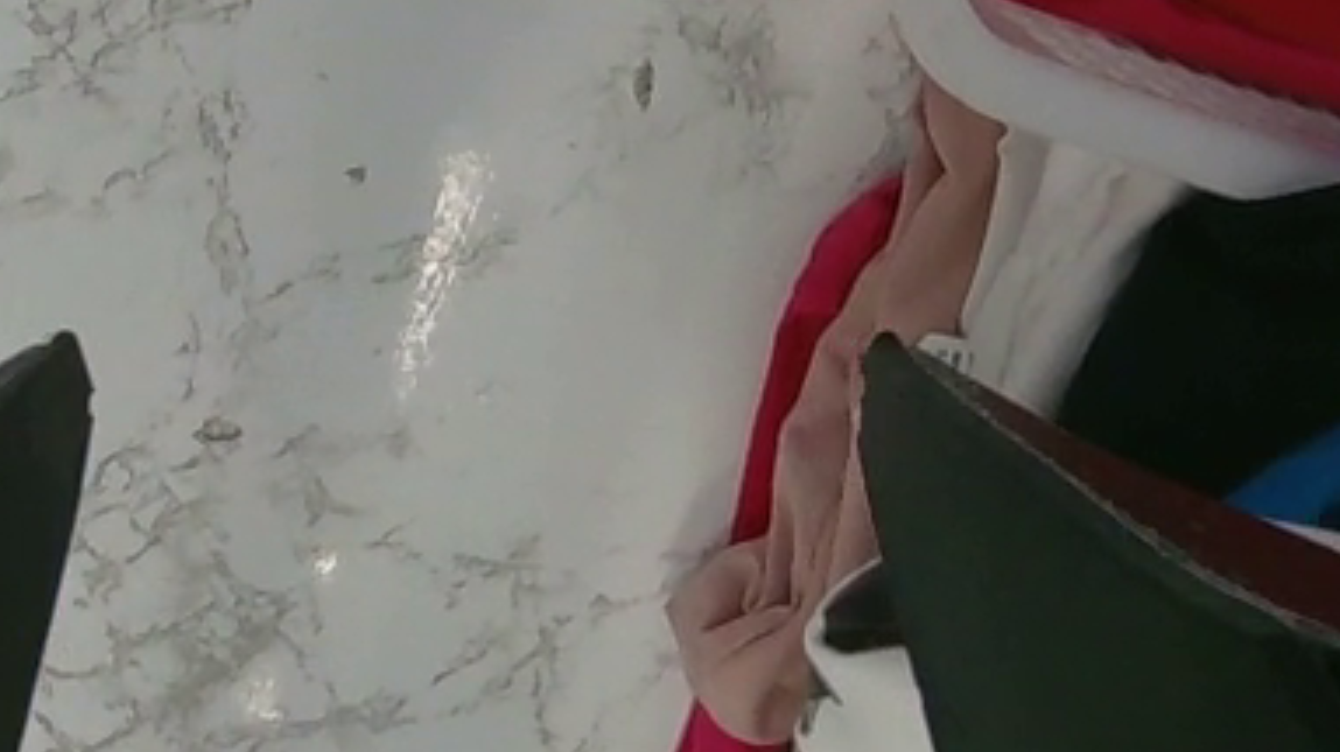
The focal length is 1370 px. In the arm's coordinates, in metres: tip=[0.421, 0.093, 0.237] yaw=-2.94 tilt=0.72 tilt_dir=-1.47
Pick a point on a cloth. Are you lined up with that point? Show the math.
Cloth: at (1268, 320)
Going straight down, the gripper lands at: (404, 136)
Gap right in the image ≈ 0.167 m
Gap up in the image ≈ -0.026 m
Image right, in the arm's axes = (cos(yaw), sin(yaw)) = (cos(-2.94), sin(-2.94)) = (-0.980, -0.200)
Image up, in the arm's axes = (-sin(yaw), cos(yaw)) = (0.200, -0.980)
Move = gap right · image right + gap up · image up = 0.167 · (-0.980, -0.200) + (-0.026) · (0.200, -0.980) = (-0.169, -0.008) m
New position = tip + move = (0.421, 0.093) + (-0.169, -0.008) = (0.252, 0.085) m
Distance to move = √((-0.169)² + (-0.008)²) = 0.169 m
Lined up (within 0.02 m)? 0.169 ≥ 0.02, so no
